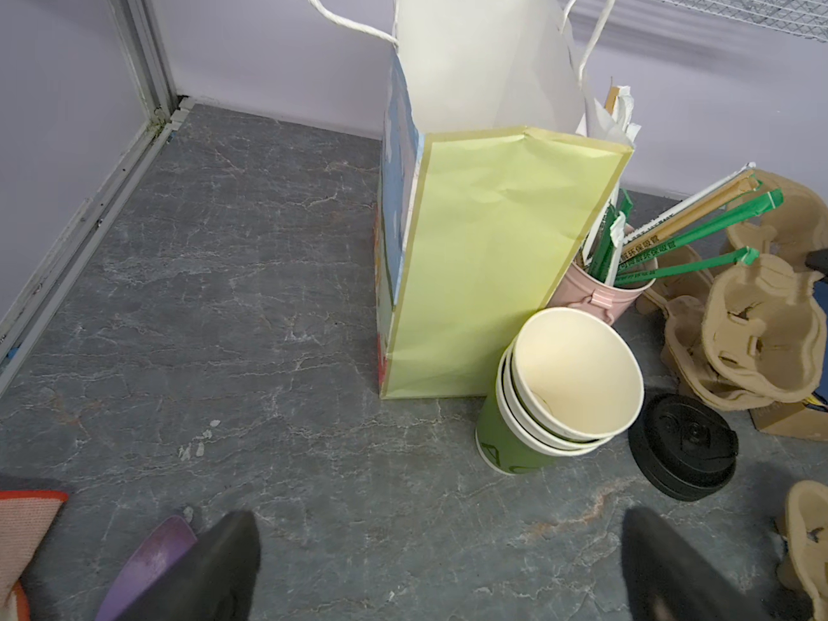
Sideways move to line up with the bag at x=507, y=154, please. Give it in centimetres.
4 centimeters to the right to line up with the bag at x=507, y=154.
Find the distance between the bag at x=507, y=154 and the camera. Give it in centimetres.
Roughly 21 centimeters from the viewpoint.
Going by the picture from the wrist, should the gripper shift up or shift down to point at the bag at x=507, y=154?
I'd say up.
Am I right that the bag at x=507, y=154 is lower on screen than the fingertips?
No.
